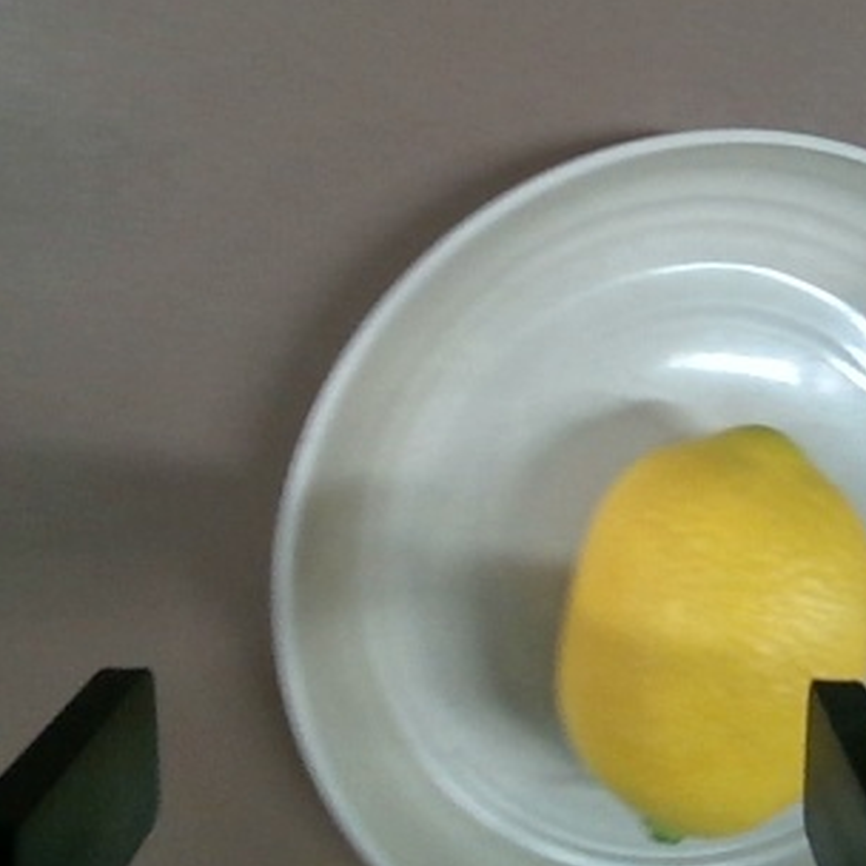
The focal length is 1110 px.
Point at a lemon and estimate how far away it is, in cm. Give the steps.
Position in the image: (724, 588)
Edges: (615, 790), (811, 462)
Span in the image = sqrt((811 - 615)**2 + (790 - 462)**2) = 382 px
Physical span ~ 7.6 cm
Distance = focal length * physical span / span in the image = 1110 * 7.6 / 382 = 22.1 cm
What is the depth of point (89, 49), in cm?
23.4
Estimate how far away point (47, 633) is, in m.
0.242
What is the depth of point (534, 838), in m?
0.249
